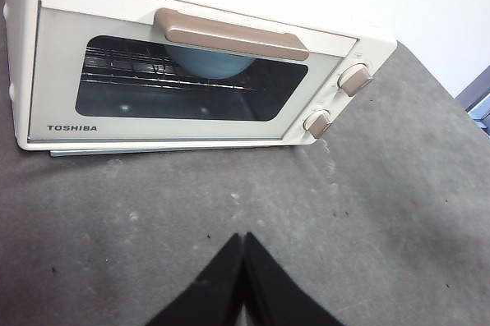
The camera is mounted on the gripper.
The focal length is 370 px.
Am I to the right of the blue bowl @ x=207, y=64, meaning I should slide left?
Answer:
yes
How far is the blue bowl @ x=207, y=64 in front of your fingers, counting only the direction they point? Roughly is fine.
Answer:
Close to 25 centimeters.
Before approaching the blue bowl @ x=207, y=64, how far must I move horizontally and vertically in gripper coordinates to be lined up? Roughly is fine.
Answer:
It's 3 centimeters left and 3 centimeters up in the gripper's frame.
